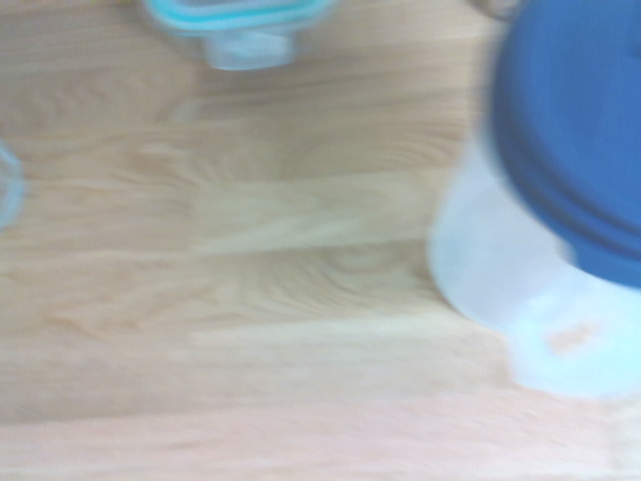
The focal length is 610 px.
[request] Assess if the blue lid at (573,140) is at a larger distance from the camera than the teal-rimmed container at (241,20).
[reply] No.
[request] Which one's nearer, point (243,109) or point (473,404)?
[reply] point (473,404)
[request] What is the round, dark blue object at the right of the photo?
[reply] A lid
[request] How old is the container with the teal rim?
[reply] The photo doesn't show how old the teal-rimmed container is.
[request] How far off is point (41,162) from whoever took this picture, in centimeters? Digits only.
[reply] 41.8
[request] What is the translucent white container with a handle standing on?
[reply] It is standing on a light wooden surface.
